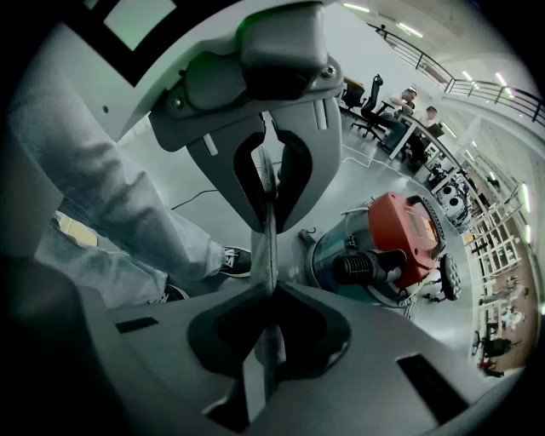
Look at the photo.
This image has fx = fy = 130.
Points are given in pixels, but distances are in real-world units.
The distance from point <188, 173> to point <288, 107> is 80.1 centimetres.
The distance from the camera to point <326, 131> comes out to 7.3 centimetres.
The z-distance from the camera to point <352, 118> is 211.6 centimetres.
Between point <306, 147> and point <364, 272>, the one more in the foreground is point <306, 147>.
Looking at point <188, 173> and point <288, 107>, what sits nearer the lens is point <288, 107>.
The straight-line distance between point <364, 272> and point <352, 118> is 332.8 centimetres.
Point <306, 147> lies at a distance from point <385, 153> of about 246.5 centimetres.
